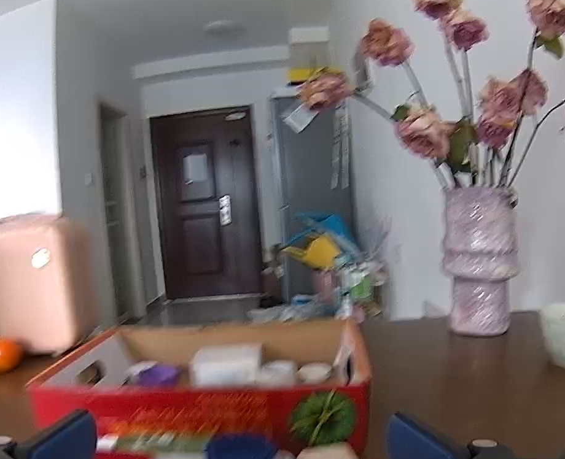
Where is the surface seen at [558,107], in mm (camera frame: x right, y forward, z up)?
(509, 716, 247)

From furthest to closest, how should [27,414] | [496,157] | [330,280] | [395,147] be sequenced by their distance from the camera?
[330,280] > [395,147] > [496,157] > [27,414]

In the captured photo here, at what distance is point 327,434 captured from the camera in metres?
0.365

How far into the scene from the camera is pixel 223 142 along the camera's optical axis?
16.482 feet

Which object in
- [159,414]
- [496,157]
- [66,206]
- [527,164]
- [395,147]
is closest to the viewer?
[159,414]

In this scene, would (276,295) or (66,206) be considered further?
(276,295)

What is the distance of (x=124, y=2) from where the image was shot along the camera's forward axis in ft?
10.282

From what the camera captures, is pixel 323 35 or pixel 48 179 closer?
pixel 48 179

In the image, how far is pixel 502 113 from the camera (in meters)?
0.581

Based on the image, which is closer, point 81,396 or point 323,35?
point 81,396

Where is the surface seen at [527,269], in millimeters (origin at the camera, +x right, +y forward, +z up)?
(542, 906, -68)

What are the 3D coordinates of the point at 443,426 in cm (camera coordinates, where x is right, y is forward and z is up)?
(16.5, 40.6, -18.9)

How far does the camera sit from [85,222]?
3237 mm

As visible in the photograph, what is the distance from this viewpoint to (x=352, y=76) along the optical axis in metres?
2.837

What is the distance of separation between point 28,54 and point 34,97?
1.177 feet

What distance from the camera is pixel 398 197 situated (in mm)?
2071

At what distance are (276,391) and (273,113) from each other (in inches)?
121.96

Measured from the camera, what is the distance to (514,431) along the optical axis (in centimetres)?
37.4

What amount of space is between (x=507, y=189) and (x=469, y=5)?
653 millimetres

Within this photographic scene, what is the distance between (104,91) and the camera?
3760mm

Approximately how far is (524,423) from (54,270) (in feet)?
2.345

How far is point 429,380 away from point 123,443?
372 mm

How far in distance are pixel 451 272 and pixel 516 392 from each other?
285mm
